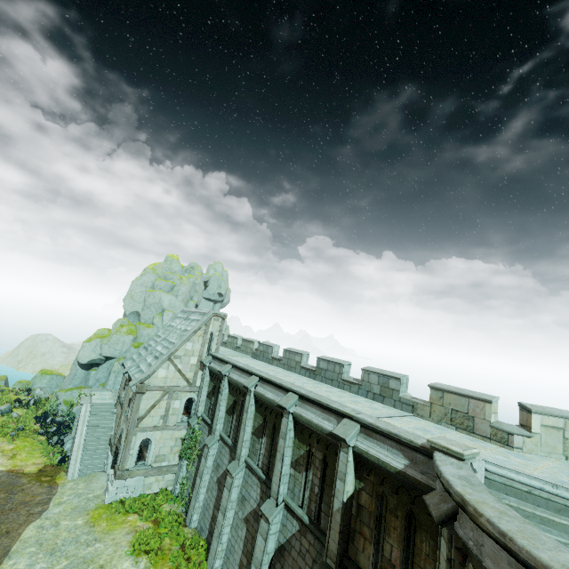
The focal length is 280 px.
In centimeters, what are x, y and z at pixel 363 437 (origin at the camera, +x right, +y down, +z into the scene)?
(277, 539, 1000)

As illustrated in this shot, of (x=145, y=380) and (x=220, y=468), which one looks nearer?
(x=220, y=468)

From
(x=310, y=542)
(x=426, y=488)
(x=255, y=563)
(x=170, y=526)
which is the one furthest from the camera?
(x=170, y=526)

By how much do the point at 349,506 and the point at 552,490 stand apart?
5767 millimetres

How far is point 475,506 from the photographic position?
5.17 metres

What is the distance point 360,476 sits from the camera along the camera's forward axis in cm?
988

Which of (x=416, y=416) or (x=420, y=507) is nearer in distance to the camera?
(x=420, y=507)

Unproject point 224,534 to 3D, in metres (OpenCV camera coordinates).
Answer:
(-3.09, 12.87, 14.63)

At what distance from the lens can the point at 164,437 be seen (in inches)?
821

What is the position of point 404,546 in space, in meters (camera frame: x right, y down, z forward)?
(3.46, 7.58, 8.23)

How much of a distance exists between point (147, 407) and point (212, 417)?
4.67 meters

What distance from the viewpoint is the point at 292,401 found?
12.9m

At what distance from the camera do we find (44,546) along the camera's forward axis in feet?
48.5

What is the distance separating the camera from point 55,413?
28484 mm

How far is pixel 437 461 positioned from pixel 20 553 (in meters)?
20.5

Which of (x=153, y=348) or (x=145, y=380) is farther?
(x=153, y=348)

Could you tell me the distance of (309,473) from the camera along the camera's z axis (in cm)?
1176

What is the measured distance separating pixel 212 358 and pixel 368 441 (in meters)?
15.1

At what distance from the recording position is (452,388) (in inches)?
451

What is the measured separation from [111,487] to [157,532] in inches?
189

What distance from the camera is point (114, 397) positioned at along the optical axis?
27984 mm

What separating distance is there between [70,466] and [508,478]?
27.1 metres

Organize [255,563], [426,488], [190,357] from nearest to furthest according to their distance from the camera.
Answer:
[426,488] → [255,563] → [190,357]
